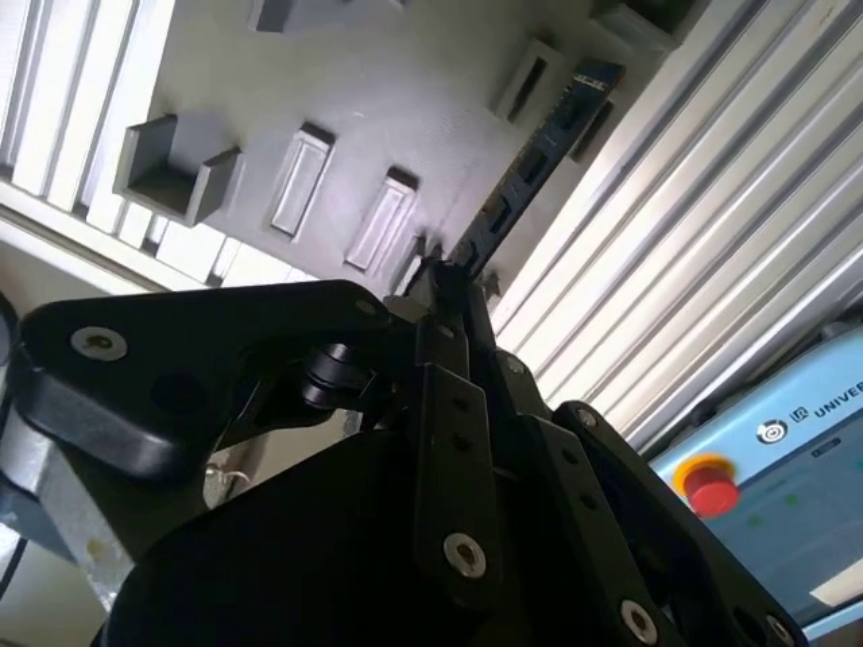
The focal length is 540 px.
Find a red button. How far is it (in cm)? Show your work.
Pixel: (711, 491)
Edge pixels: (700, 468), (722, 513)
Apparent size = sqrt((722 - 700)**2 + (513 - 468)**2) = 50 px
Actual size ~ 2.9 cm
Distance = focal length * actual size / apparent size = 540 * 2.9 / 50 = 31.3 cm
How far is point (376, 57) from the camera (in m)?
0.247
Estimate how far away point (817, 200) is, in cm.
28.0
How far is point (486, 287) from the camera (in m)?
0.292
